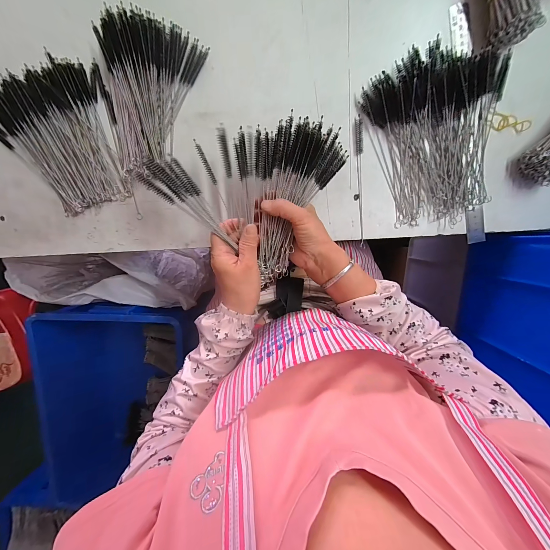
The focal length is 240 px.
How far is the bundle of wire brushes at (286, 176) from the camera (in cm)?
31.1
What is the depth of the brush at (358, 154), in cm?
37.1
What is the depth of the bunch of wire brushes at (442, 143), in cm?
34.4
